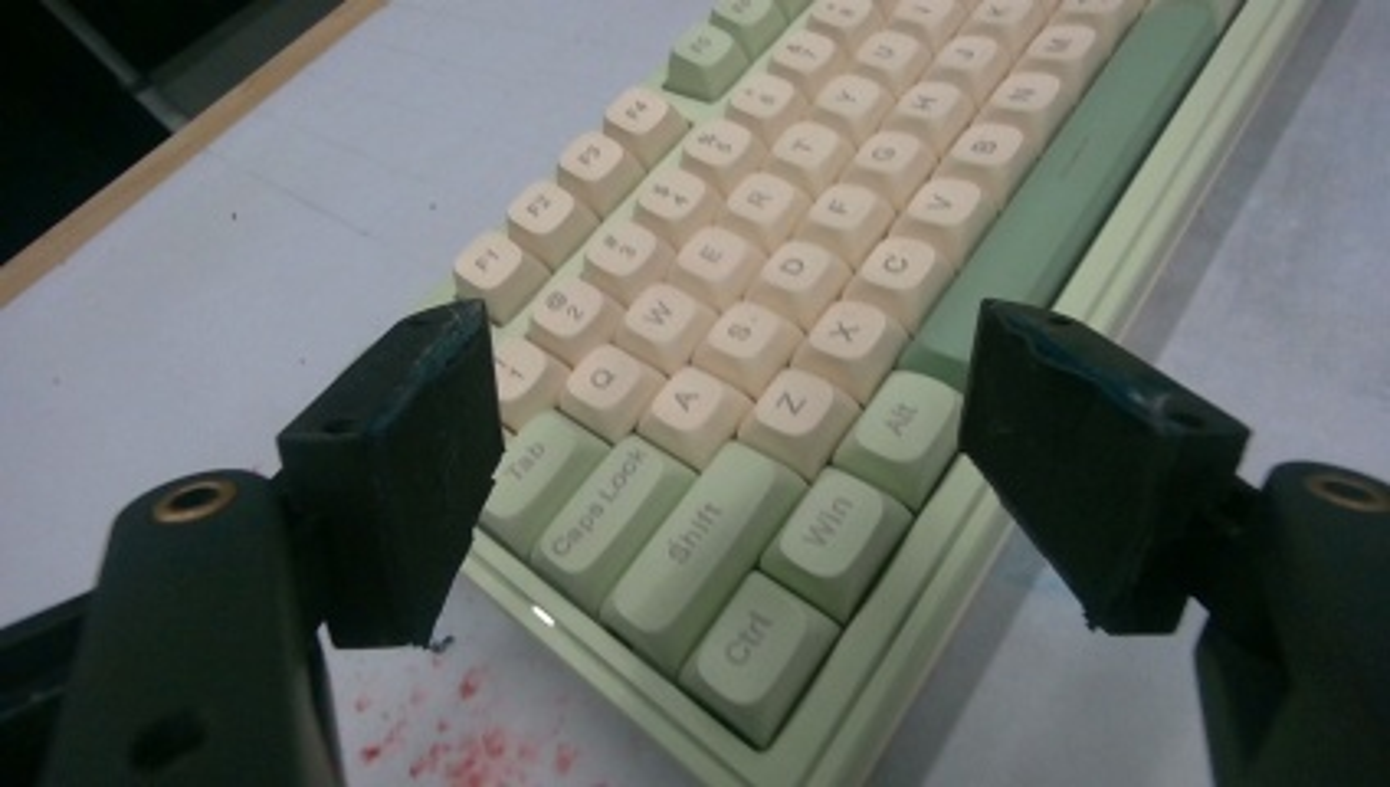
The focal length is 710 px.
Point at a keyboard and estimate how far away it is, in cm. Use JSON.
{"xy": [880, 162], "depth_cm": 16.1}
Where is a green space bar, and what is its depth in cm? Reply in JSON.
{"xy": [1024, 257], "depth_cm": 13.9}
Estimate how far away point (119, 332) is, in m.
0.271
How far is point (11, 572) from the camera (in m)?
0.212
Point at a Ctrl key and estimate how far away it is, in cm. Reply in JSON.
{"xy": [758, 654], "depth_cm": 11.1}
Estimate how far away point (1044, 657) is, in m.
0.125
